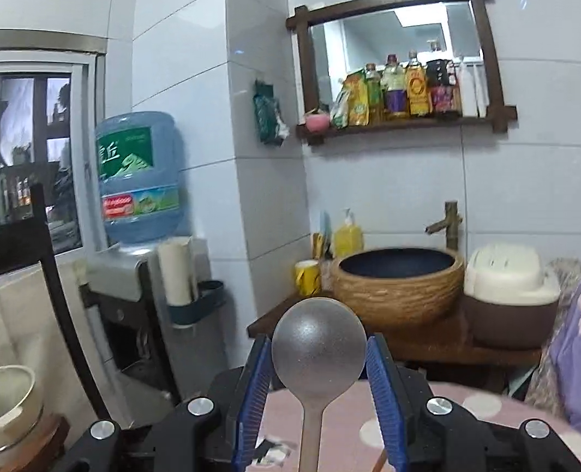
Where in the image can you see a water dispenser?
(139, 190)

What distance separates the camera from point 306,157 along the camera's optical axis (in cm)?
126.5

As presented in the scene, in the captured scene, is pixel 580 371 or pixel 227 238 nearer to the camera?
pixel 580 371

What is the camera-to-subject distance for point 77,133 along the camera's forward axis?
0.969 metres

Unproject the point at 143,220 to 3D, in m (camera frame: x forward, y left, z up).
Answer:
(0.893, 0.418, 0.049)

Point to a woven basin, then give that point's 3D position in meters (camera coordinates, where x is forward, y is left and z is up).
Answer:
(398, 282), at (0.744, -0.249, -0.107)

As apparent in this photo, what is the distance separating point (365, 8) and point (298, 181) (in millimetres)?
710

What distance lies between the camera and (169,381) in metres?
0.893

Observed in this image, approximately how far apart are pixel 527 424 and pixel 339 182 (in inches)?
46.94

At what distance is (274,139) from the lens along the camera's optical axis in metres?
1.015

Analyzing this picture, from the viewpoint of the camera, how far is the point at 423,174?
3.485ft

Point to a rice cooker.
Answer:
[510, 293]

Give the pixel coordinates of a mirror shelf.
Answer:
(401, 64)

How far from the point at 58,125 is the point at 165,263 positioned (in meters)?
0.719

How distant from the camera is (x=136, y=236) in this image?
0.907 metres

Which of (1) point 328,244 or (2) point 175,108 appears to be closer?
(2) point 175,108

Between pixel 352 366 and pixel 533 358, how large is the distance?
0.705 meters

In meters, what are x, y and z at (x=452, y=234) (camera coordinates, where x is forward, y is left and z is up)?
(0.971, -0.508, 0.011)

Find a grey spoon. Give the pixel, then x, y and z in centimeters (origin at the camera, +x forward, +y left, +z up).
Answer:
(313, 397), at (11.4, -0.8, -6.0)

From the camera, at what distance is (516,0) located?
742 mm

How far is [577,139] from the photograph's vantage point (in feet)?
2.495
